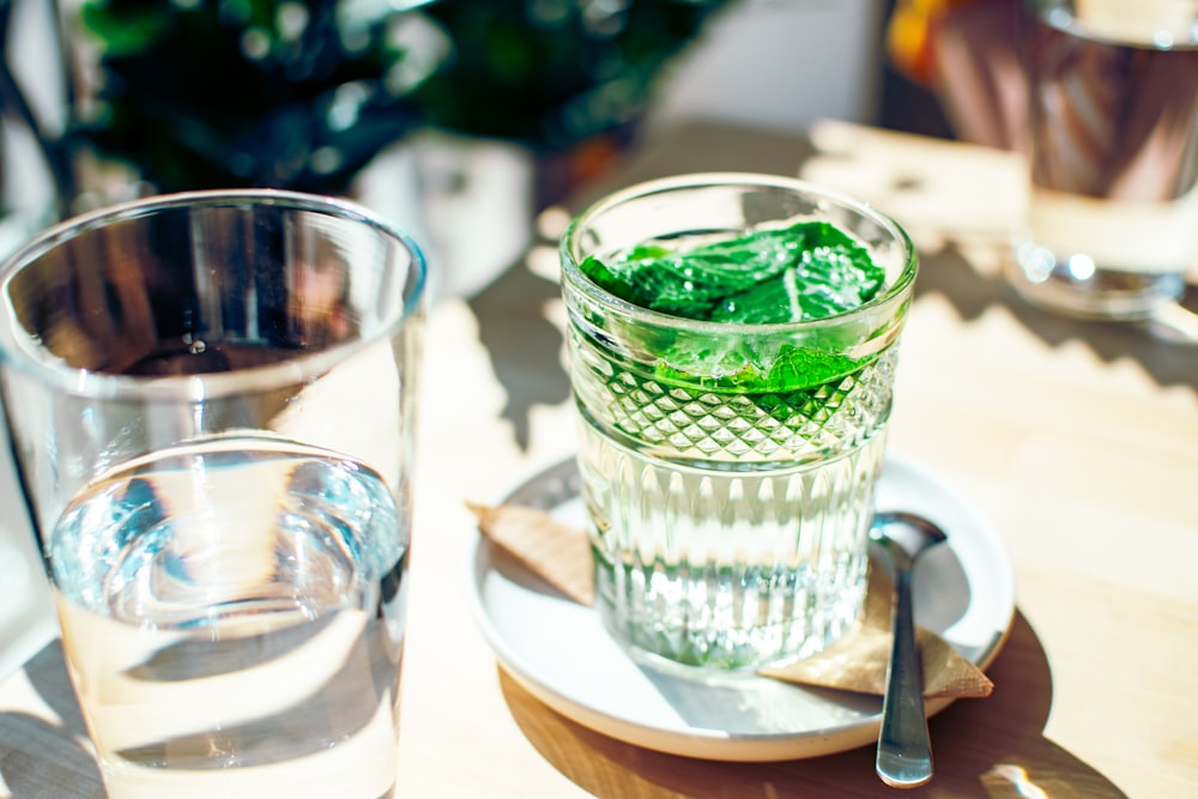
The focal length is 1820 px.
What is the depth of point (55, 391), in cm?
35.3
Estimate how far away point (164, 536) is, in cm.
40.2
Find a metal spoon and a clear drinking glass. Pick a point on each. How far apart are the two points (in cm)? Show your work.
Metal spoon: at (903, 655), depth ≈ 43.7 cm
Clear drinking glass: at (724, 451), depth ≈ 42.5 cm
Gap across the image ≈ 6.6 cm
Depth gap = 43.7 − 42.5 = 1.2 cm
Total distance = √(gap across the image² + depth gap²) = √(6.6² + 1.2²) = 6.7 cm
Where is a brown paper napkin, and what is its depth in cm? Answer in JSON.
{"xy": [817, 669], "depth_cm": 44.2}
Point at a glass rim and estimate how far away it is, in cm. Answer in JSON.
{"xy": [749, 182], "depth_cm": 47.8}
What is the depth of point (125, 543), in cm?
39.8
